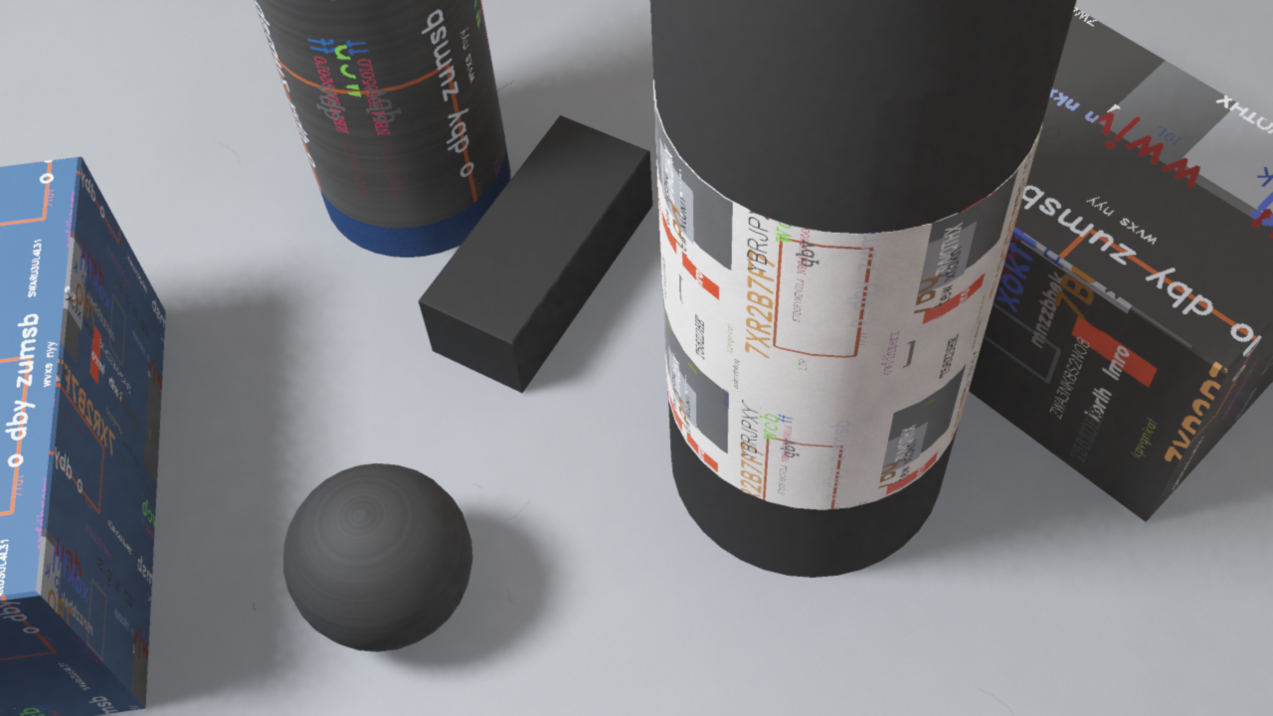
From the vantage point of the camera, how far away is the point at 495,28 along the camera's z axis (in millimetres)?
512

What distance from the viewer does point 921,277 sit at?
0.939 feet

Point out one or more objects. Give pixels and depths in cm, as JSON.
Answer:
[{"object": "ball", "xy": [377, 557], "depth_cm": 35.6}]

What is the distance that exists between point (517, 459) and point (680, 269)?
123 millimetres

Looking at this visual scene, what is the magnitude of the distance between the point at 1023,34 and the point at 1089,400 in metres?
0.164

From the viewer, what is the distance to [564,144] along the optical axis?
44.7 centimetres

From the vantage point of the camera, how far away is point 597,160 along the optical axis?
1.455ft

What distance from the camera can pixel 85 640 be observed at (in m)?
0.347

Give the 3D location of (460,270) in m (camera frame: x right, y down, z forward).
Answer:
(-0.050, -0.025, 0.423)

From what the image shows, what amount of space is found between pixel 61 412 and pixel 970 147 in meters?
0.220

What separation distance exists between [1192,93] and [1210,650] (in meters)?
0.143

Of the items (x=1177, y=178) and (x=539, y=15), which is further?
(x=539, y=15)

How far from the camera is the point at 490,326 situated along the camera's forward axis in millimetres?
413

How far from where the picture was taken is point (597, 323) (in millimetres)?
444

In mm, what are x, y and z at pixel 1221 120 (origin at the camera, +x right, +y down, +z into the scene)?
(148, -60, 378)

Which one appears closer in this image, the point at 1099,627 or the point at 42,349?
the point at 42,349

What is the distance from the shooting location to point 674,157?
11.26 inches

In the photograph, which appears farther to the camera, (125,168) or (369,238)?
(125,168)
